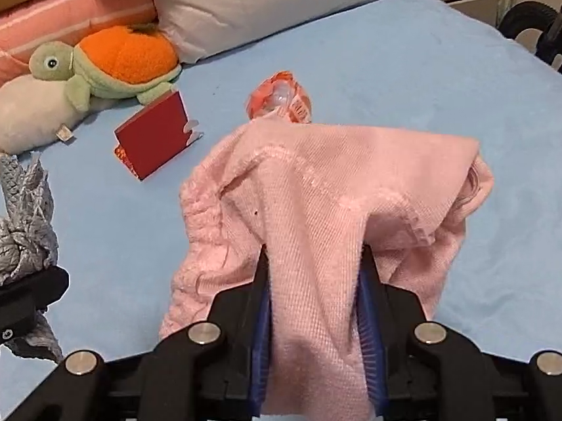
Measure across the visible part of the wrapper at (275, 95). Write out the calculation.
Actual span ≈ 6.5 cm
Edge pixels: (251, 94), (309, 98)
Span in the image = √((309 − 251)² + (98 − 94)²) = 58 px
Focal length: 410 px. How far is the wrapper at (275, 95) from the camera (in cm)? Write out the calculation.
Depth = focal length × actual span / span in the image = 410 × 6.5 / 58 = 45.9 cm
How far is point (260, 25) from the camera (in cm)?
65.3
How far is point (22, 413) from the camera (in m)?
0.047
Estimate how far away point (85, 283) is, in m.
0.348
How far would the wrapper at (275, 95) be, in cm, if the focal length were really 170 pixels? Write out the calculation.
Depth = focal length × actual span / span in the image = 170 × 6.5 / 58 = 19.1 cm
